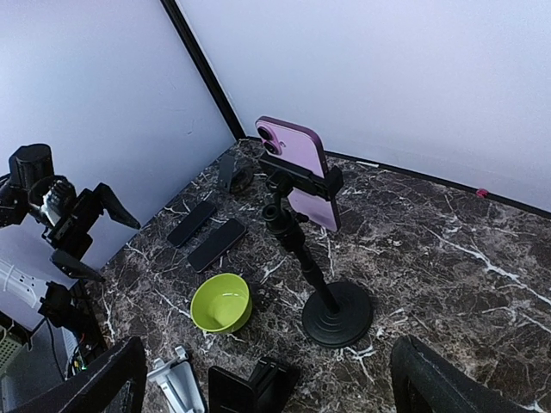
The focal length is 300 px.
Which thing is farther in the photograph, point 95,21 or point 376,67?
point 95,21

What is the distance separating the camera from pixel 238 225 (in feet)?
2.189

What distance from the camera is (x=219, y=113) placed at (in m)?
0.967

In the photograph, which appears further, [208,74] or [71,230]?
[208,74]

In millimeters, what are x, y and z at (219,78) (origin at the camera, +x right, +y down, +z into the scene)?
(-152, -411, 876)

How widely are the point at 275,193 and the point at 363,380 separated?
0.948 feet

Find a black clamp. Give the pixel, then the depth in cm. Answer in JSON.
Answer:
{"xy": [297, 175], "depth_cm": 27.0}

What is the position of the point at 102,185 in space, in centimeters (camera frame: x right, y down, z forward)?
(-24.0, -3.2, 38.5)

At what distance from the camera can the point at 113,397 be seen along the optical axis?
0.069 metres

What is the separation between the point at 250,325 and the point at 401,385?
0.427 m

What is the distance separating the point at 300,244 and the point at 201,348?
313mm

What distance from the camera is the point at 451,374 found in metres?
0.062

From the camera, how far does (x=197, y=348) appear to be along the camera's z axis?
18.96 inches

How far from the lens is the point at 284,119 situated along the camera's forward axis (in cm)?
81.1

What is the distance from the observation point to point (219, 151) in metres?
1.014

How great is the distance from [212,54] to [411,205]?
27.69 inches

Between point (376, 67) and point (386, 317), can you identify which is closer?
point (386, 317)

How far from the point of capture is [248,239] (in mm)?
632
